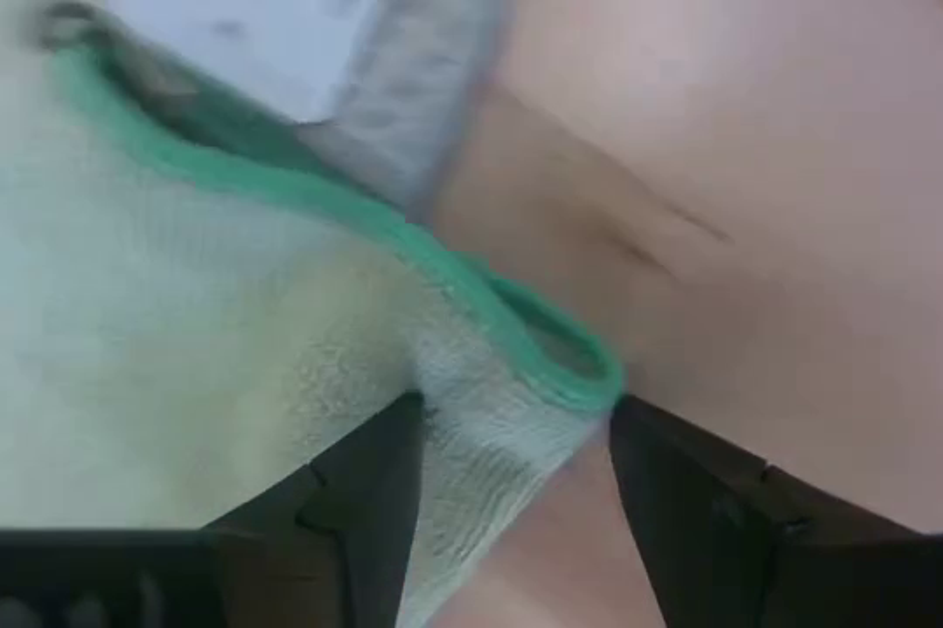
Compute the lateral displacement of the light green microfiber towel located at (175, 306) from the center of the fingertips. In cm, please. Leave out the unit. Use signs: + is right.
-7.3
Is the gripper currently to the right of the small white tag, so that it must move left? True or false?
True
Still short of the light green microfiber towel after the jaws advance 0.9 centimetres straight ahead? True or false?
True
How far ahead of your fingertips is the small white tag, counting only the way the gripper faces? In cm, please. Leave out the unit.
1.9
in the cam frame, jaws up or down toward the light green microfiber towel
up
